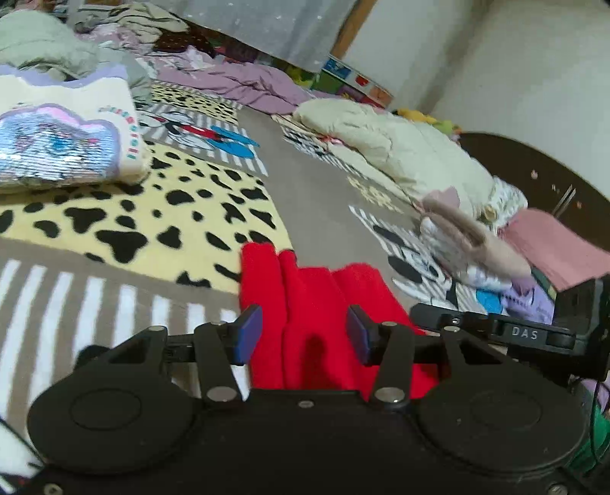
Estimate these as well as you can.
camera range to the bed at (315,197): 0.479 m
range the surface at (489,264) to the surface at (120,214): 0.569 m
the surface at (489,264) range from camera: 0.456 m
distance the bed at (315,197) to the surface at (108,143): 0.345 m
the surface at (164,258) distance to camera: 0.196 m
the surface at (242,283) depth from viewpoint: 0.216 m
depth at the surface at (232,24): 1.051 m
